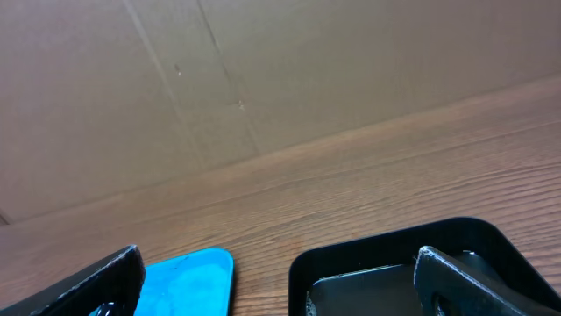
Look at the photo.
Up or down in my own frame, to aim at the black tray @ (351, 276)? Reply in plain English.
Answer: The answer is down.
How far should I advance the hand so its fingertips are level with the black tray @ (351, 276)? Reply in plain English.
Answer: About 14.2 centimeters, forward only.
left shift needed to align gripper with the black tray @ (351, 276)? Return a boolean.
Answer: False
